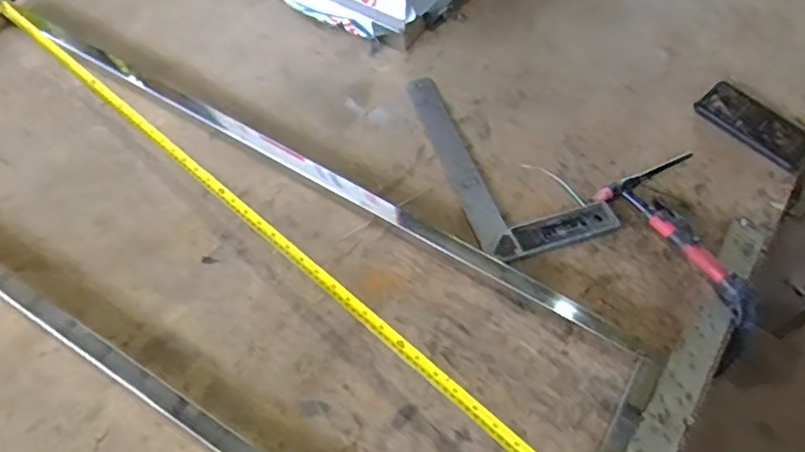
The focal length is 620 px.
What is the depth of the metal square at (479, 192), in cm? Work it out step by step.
Edge pixels: (405, 86), (610, 232)
Physical size ~ 36.8 cm
Size in pixels = sqrt((610 - 405)**2 + (232 - 86)**2) = 252 px
Distance from the camera = focal length * physical size / size in pixels = 620 * 36.8 / 252 = 90.5 cm
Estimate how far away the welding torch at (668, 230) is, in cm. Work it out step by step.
Edge pixels: (672, 157), (745, 327)
Physical size ~ 24.8 cm
Size in pixels = sqrt((745 - 672)**2 + (327 - 157)**2) = 185 px
Distance from the camera = focal length * physical size / size in pixels = 620 * 24.8 / 185 = 83.1 cm
